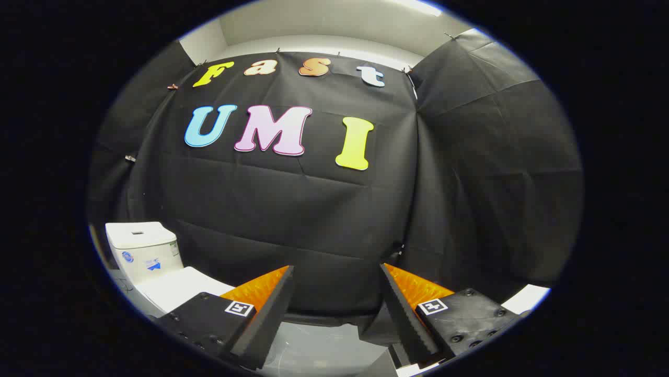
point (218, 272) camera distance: 64 cm
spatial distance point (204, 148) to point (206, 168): 14 cm
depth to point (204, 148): 69 cm
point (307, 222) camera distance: 77 cm
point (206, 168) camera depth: 69 cm
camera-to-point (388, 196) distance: 86 cm
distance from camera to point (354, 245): 80 cm
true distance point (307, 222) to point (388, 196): 44 cm
